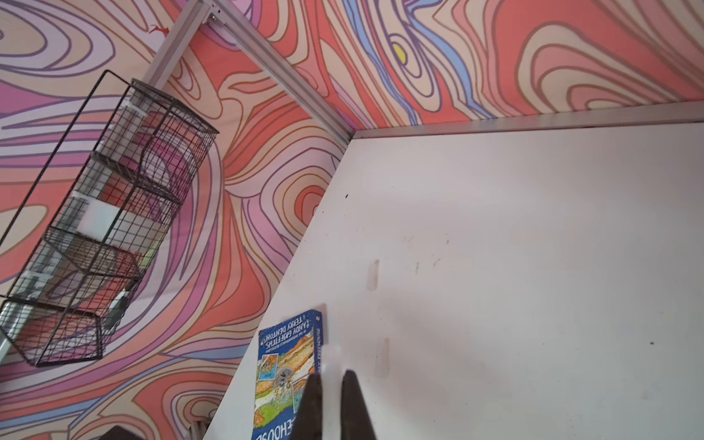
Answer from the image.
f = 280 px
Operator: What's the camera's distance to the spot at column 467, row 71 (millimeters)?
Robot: Approximately 409 millimeters.
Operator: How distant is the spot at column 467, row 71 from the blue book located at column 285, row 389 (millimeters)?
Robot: Approximately 516 millimeters.
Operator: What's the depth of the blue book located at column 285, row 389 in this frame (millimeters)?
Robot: Approximately 436 millimeters.
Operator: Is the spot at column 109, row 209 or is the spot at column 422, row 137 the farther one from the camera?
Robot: The spot at column 422, row 137.
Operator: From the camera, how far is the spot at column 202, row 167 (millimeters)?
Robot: Approximately 556 millimeters.
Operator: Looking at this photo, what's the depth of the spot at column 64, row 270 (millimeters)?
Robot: Approximately 427 millimeters.
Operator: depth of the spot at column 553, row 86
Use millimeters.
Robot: Approximately 369 millimeters.
